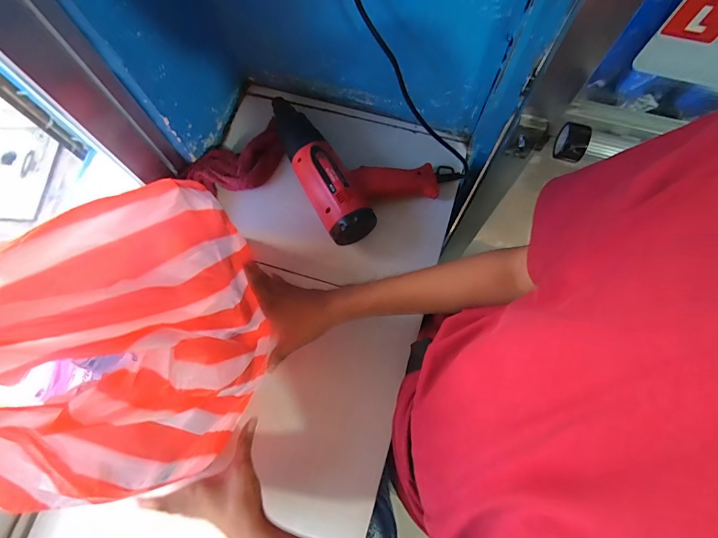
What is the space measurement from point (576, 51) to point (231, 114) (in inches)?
20.08

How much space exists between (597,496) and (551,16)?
1.374 ft

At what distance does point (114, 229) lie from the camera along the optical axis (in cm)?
34.2

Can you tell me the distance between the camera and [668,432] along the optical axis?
0.174 metres

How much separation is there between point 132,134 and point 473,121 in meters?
0.482

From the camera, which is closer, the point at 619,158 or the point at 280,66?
the point at 619,158

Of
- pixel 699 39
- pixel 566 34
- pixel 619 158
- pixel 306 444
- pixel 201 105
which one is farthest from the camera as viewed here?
pixel 201 105

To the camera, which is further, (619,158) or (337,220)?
(337,220)

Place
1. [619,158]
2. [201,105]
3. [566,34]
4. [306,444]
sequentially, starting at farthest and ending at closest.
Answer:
[201,105], [306,444], [566,34], [619,158]

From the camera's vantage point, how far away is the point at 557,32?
1.313ft

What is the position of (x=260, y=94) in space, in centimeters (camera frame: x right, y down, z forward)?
(-17.2, -30.5, 68.4)

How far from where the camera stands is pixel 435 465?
1.171ft

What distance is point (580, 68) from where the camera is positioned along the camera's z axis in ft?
1.511

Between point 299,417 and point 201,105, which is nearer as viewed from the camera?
point 299,417

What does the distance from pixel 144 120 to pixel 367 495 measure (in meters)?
0.569

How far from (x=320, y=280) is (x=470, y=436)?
0.333m

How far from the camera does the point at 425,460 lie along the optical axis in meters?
0.374

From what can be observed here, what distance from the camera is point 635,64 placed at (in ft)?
1.273

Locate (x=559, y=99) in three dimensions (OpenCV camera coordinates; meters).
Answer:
(0.259, -0.218, 0.504)

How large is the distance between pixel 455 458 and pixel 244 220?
458 mm

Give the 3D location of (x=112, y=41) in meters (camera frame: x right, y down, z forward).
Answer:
(-0.258, -0.239, 0.411)

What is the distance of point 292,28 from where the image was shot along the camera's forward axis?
569 mm

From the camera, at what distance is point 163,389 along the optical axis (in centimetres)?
32.1
